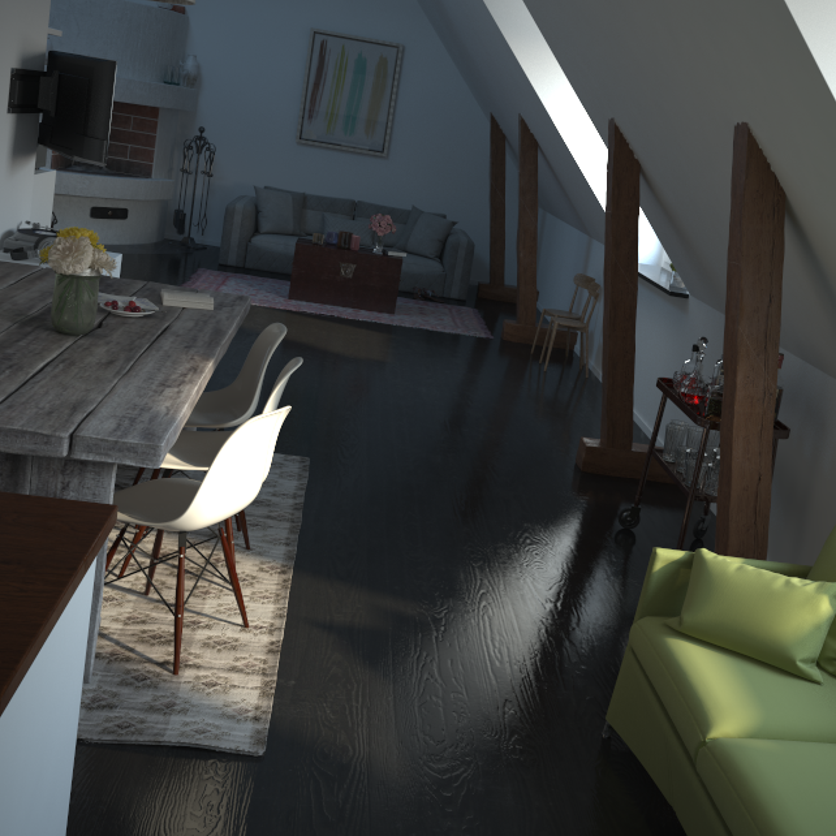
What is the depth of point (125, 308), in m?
4.437
